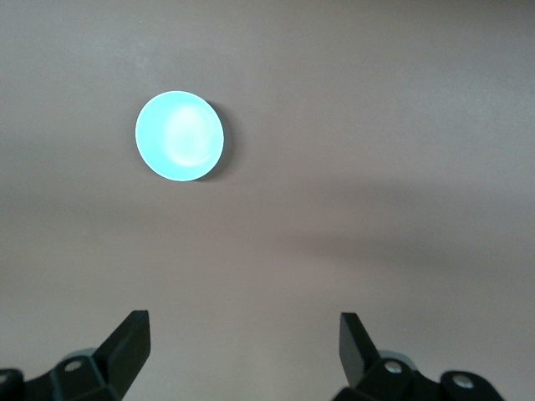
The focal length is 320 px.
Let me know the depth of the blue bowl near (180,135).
47.0 centimetres.
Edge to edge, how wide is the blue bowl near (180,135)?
12.0 centimetres.
